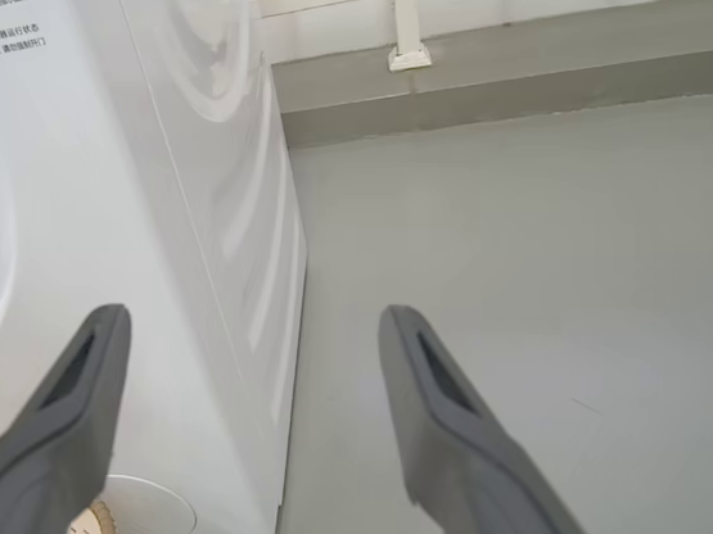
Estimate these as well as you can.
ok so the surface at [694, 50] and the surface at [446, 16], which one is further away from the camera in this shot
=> The surface at [446, 16].
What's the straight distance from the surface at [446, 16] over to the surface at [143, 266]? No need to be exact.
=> 966 millimeters.
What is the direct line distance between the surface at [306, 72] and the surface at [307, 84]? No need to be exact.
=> 46 millimeters.
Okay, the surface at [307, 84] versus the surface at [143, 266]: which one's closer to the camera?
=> The surface at [143, 266].
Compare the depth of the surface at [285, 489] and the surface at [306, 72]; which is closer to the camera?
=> The surface at [285, 489].
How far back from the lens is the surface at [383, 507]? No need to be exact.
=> 552 millimeters.
